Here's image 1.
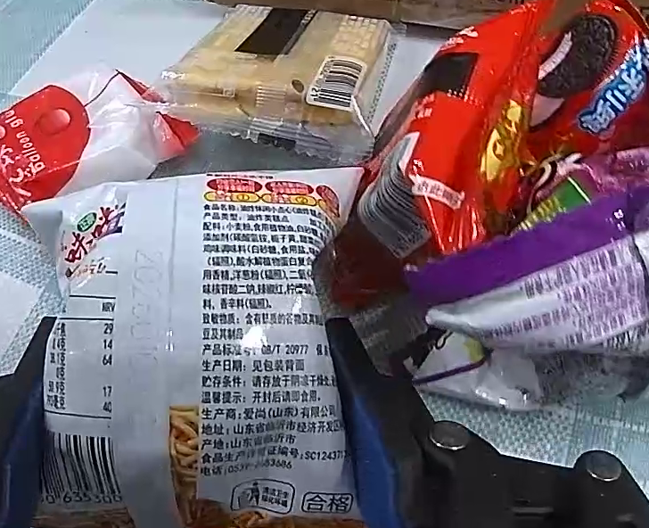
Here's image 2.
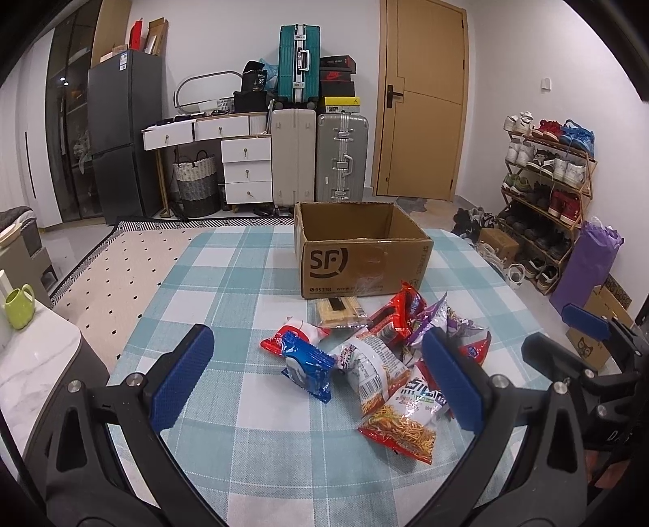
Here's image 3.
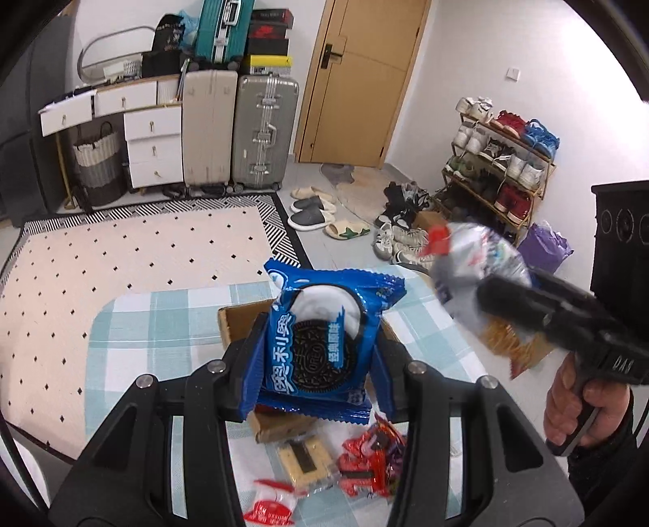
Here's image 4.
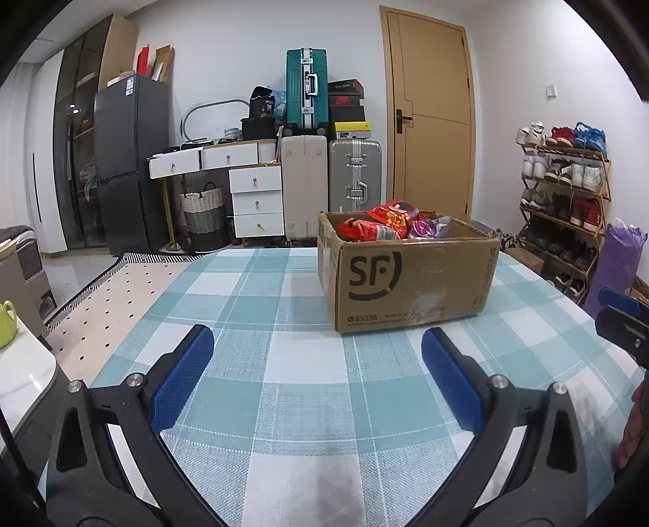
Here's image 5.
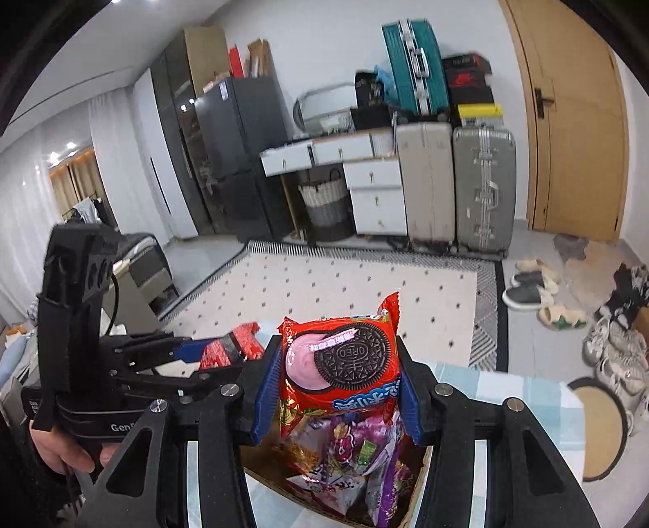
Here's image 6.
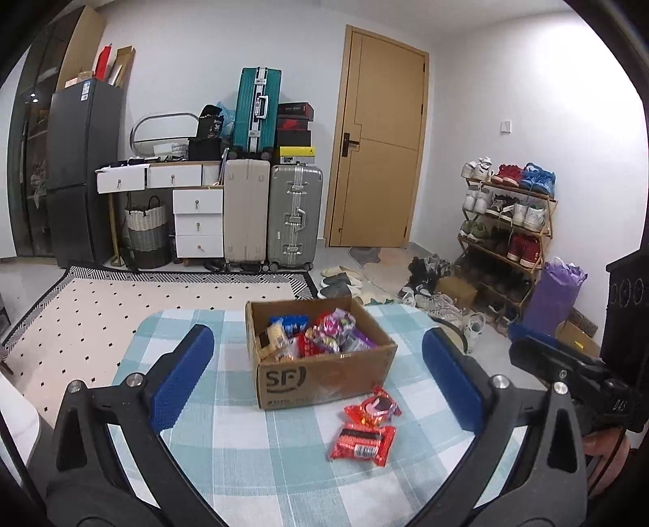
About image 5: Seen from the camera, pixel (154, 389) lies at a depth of 87 millimetres.
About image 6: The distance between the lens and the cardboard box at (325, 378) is 375 millimetres.
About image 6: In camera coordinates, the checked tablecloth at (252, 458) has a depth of 281 millimetres.
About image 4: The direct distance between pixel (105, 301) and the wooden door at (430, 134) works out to 3069 millimetres.
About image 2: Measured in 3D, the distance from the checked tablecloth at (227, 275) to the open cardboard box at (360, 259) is 302 millimetres.
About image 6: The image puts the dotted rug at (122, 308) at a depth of 1298 millimetres.
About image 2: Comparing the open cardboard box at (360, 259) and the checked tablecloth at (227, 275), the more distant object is the checked tablecloth.
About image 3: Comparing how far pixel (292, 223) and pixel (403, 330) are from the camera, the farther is pixel (292, 223).
